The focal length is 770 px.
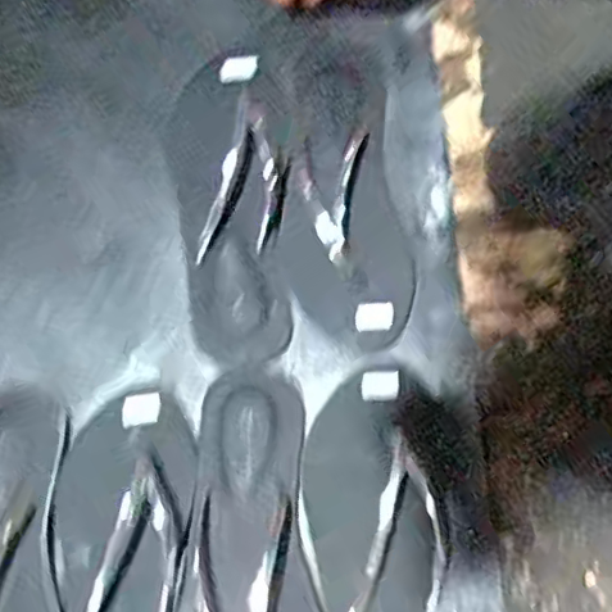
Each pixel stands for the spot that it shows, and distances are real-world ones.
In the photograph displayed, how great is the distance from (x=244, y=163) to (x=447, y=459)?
0.255m

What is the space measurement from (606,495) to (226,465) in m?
0.267

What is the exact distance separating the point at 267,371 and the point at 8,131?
24.5cm

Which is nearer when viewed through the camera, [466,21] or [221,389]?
[221,389]

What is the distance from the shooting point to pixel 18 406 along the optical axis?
22.27 inches

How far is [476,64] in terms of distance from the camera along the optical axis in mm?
604

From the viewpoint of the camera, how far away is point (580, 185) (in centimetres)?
57.7

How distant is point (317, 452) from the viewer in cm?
53.9

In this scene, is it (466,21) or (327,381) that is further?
(466,21)

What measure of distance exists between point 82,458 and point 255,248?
19.2 centimetres

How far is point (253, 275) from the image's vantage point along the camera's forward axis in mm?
556

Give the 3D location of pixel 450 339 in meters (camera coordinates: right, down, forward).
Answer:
(0.106, 0.024, 0.563)

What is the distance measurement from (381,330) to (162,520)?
0.199 metres

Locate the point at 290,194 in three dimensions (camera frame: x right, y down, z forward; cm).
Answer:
(-1.1, -8.1, 55.8)

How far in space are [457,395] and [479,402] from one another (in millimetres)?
17

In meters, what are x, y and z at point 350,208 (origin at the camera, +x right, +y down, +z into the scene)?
(0.033, -0.072, 0.567)

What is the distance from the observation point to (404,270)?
1.865 ft

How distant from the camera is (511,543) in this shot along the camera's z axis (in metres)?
0.530

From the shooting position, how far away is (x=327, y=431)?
21.28 inches

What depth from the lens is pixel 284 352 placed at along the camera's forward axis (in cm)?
55.5
